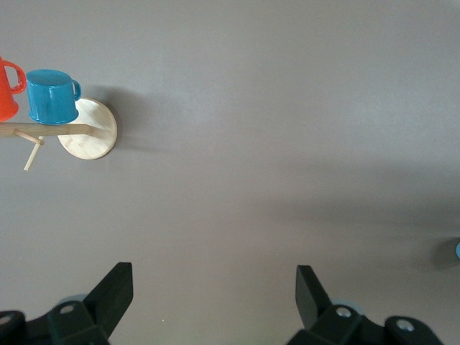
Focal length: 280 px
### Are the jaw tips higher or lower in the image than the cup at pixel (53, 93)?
Lower

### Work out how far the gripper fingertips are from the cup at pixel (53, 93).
Roughly 0.435 m

